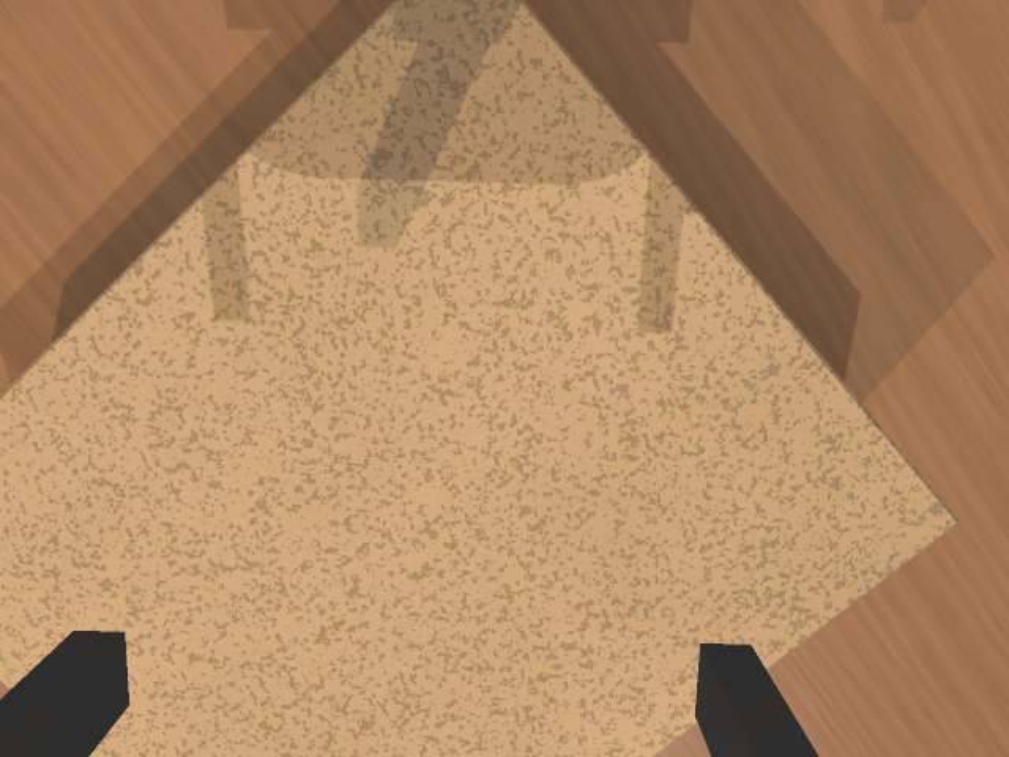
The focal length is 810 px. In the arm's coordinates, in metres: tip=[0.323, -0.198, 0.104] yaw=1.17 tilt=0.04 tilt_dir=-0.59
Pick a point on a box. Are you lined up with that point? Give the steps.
Box: at (437, 432)
Going straight down, the gripper lands at: (448, 497)
Offset right in the image ~ -0.002 m
Offset up in the image ~ 0.014 m
Image right, in the arm's axes = (cos(yaw), sin(yaw)) = (cos(1.17), sin(1.17)) = (0.390, 0.921)
Image up, in the arm's axes = (-sin(yaw), cos(yaw)) = (-0.921, 0.390)
Move = offset right * image right + offset up * image up = -0.002 * (0.390, 0.921) + 0.014 * (-0.921, 0.390) = (-0.014, 0.004) m
New position = tip + move = (0.323, -0.198) + (-0.014, 0.004) = (0.309, -0.194) m
Length of the move = sqrt((-0.014)**2 + 0.004**2) = 0.015 m
Lined up (within 0.02 m)? 0.015 < 0.02, so yes
